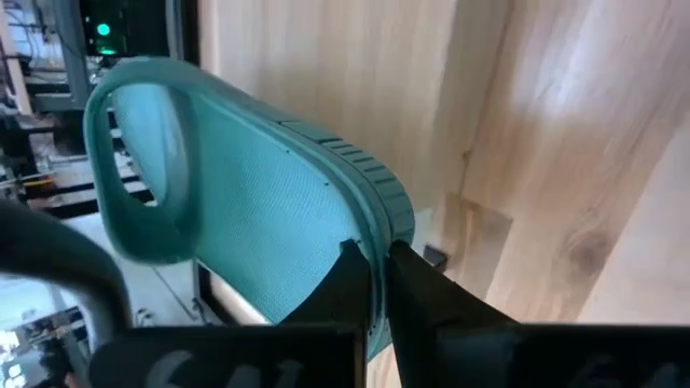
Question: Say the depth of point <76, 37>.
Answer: 2013 mm.

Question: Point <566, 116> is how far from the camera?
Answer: 155 mm.

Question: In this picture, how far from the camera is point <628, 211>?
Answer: 147 mm.

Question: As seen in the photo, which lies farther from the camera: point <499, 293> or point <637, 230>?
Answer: Point <499, 293>.

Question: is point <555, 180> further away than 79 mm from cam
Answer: Yes.

